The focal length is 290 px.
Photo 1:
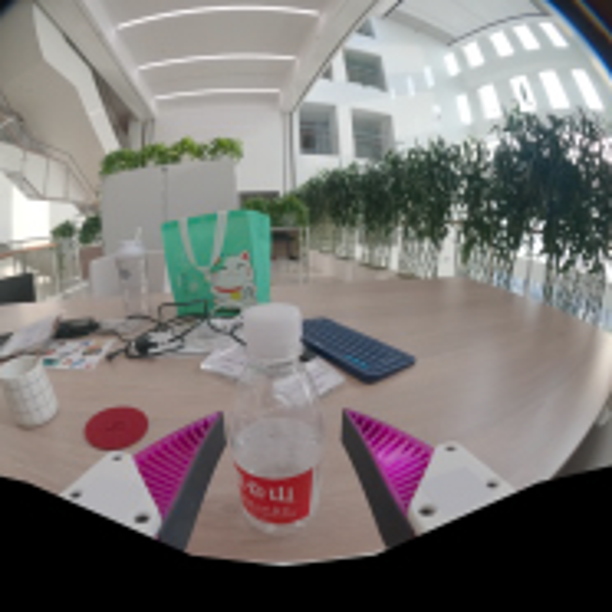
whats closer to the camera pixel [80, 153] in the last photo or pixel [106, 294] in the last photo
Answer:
Pixel [106, 294] in the last photo.
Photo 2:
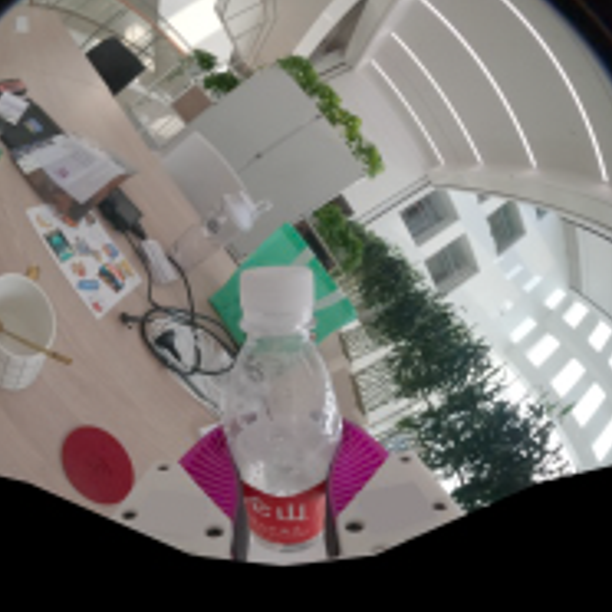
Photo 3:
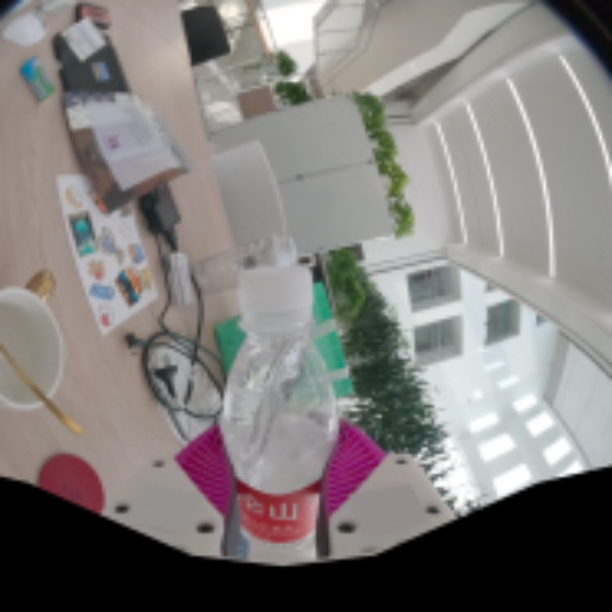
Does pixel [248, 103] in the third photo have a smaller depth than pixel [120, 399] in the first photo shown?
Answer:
No.
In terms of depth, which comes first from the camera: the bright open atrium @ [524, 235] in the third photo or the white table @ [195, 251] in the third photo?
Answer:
The white table.
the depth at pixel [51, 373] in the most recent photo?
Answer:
About 13.8 centimetres.
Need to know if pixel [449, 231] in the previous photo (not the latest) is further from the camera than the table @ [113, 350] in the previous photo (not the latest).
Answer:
Yes.
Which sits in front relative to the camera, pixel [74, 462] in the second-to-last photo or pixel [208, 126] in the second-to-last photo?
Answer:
Pixel [74, 462] in the second-to-last photo.
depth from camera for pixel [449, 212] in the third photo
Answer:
About 682.1 centimetres.
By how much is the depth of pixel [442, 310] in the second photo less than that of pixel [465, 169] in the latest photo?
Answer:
269.7 centimetres.
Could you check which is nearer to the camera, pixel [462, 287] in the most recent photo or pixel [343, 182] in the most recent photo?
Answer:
Pixel [343, 182] in the most recent photo.
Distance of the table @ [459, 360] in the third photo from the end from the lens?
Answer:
About 46.0 centimetres.
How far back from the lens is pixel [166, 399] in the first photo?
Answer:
About 34.6 centimetres.
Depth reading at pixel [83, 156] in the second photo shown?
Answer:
About 37.4 centimetres.
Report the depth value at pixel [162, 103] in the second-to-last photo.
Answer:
About 267.0 centimetres.
